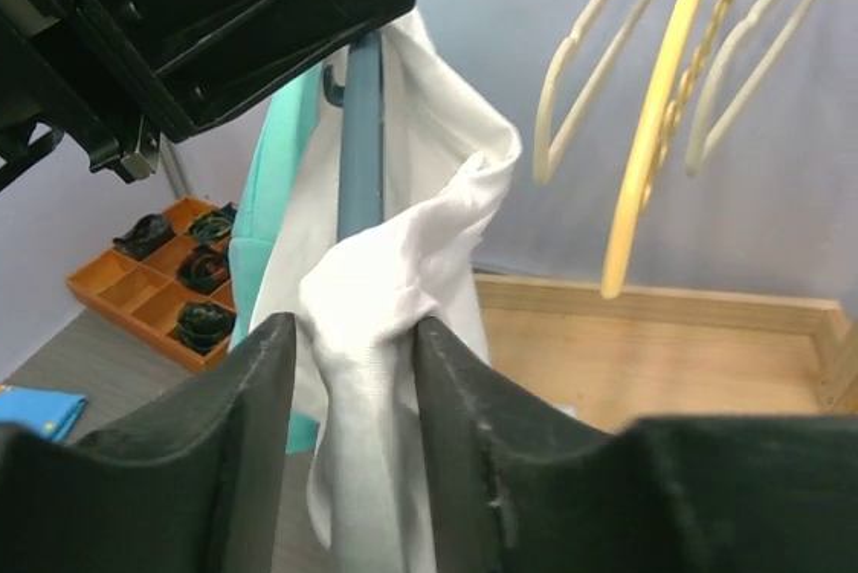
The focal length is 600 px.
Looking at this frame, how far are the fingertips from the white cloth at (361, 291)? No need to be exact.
It measures 2 centimetres.
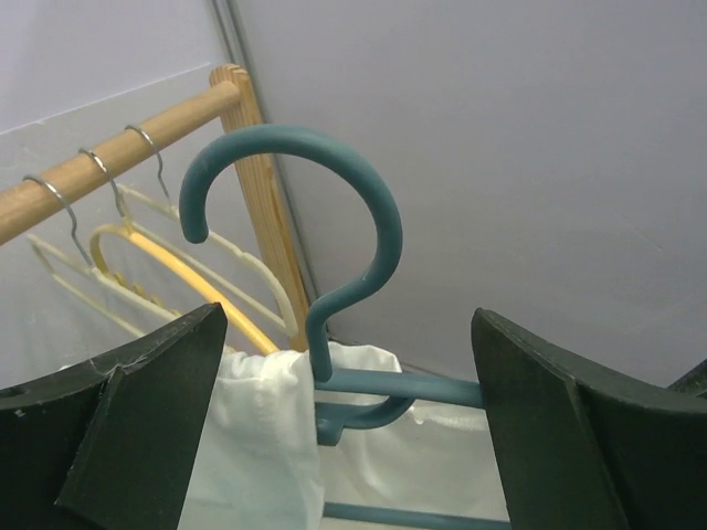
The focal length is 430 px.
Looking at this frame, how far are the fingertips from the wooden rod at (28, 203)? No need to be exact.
It measures 26 centimetres.
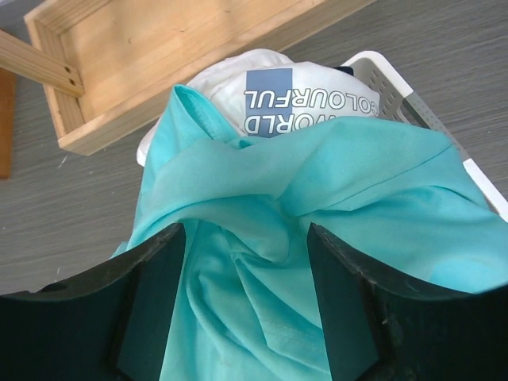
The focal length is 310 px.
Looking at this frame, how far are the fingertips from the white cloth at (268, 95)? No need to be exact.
It measures 10 centimetres.
